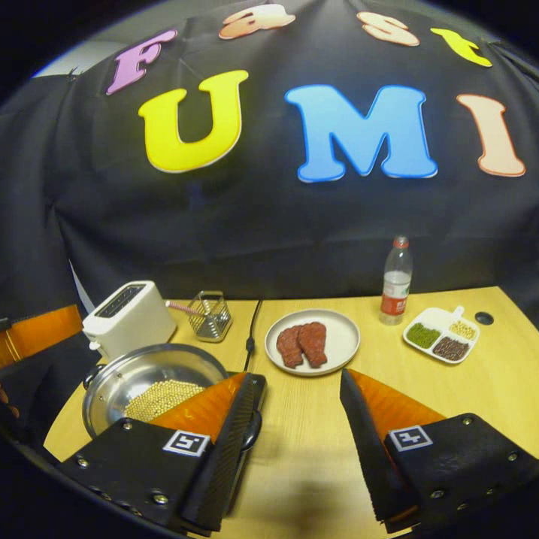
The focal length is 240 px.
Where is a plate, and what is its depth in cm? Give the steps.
Location: (343, 337)
Edges: (264, 342), (359, 342)
Size in pixels = 359 - 264 = 95 px
Actual size ≈ 20.8 cm
Depth = focal length · actual size / size in pixels = 240 · 20.8 / 95 = 52.5 cm
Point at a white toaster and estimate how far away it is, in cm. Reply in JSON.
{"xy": [129, 324], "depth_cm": 40.4}
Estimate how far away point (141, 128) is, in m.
0.452
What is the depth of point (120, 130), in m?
0.424
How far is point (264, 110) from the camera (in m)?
0.444
